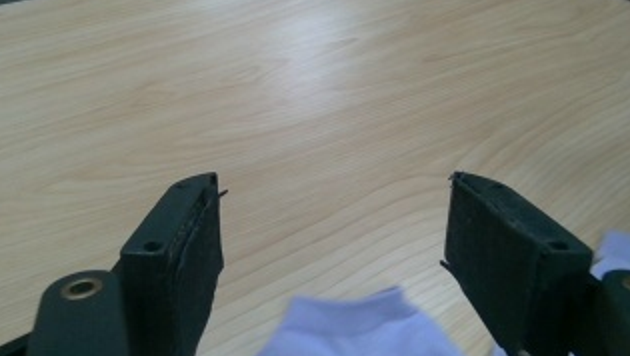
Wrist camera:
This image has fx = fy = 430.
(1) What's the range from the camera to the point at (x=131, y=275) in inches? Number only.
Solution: 2.6
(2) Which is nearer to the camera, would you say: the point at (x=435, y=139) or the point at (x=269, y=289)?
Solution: point at (x=269, y=289)
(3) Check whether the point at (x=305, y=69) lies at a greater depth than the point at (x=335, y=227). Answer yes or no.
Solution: Yes
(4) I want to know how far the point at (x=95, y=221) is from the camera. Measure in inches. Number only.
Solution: 9.7
